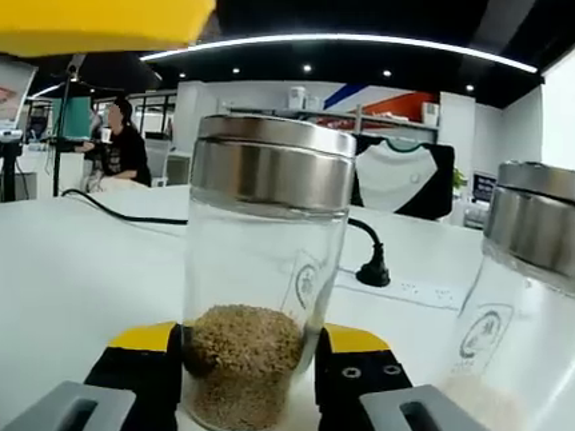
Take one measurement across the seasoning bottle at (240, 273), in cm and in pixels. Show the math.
Physical span ≈ 4.8 cm
Edge pixels: (186, 266), (331, 287)
Span in the image = √((331 - 186)² + (287 - 266)²) = 147 px
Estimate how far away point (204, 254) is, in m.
0.083
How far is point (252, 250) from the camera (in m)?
0.077
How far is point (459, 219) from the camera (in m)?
2.929
